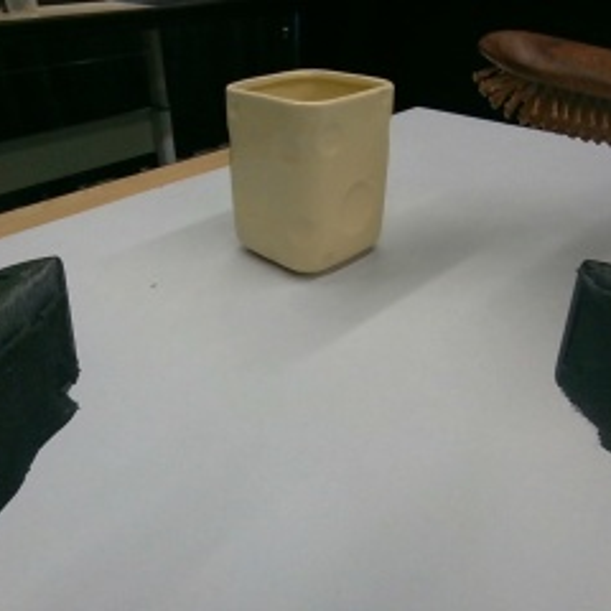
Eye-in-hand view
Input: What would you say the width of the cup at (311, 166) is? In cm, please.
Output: 9.8 centimetres.
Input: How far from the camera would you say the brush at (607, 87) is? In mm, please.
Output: 289 millimetres.
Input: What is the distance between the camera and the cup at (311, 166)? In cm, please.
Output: 31.2 centimetres.
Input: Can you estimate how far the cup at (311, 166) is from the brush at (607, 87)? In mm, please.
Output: 160 millimetres.
